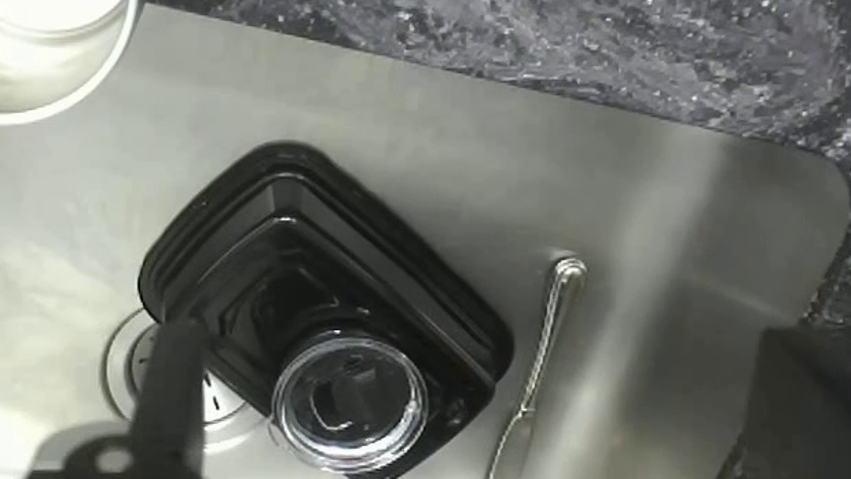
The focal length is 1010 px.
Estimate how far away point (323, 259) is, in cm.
55.5
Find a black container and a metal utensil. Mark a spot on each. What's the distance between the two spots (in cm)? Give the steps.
Black container: at (288, 260), depth ≈ 55.7 cm
Metal utensil: at (568, 271), depth ≈ 59.9 cm
Offset in the image plane ≈ 16.6 cm
Depth offset = 59.9 − 55.7 = 4.2 cm
Straight-line distance = √(offset in the image plane² + depth offset²) = √(16.6² + 4.2²) = 17.1 cm
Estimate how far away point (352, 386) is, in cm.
56.4
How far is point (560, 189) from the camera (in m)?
0.578
